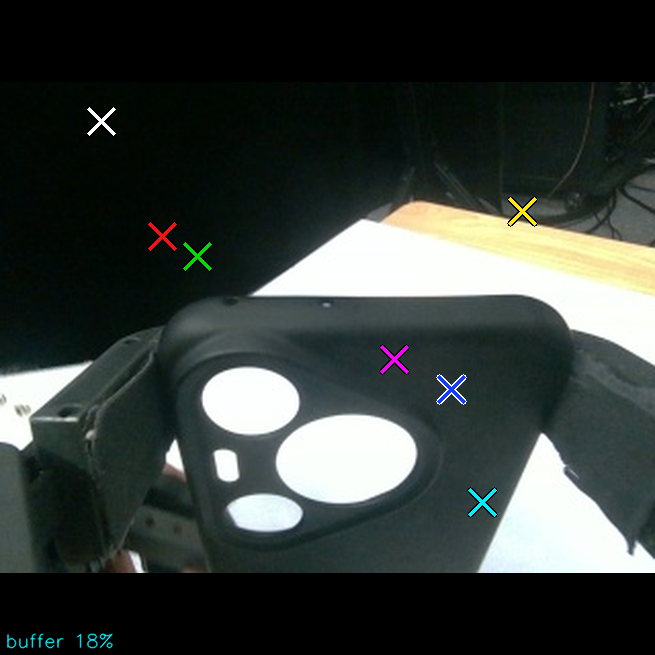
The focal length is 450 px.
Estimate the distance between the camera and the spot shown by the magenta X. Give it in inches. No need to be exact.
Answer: 3 inches.
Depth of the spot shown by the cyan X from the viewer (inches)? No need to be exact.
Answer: 4 inches.
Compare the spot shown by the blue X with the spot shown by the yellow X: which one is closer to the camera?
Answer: The spot shown by the blue X.
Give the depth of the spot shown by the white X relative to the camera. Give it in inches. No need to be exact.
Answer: 35 inches.
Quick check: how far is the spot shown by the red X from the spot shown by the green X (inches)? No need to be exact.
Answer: 4 inches.
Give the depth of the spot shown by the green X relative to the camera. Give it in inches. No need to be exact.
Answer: 44 inches.
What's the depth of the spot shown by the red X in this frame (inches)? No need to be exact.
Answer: 41 inches.
